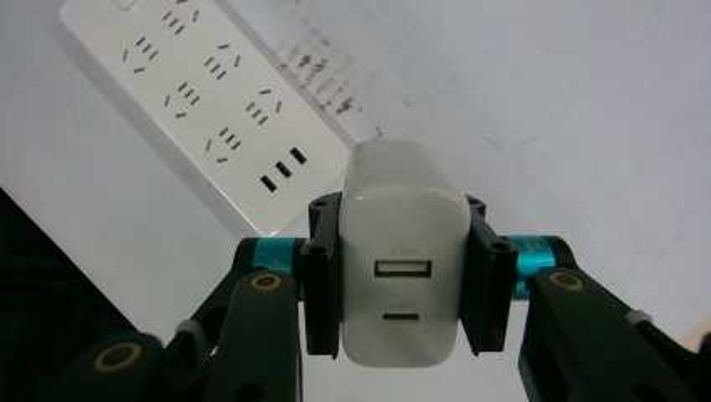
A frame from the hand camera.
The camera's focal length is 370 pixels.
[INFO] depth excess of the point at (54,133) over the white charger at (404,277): 184 mm.
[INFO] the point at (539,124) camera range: 275 mm.
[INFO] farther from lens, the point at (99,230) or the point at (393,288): The point at (99,230).
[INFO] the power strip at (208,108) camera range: 248 mm.
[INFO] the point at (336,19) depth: 273 mm.
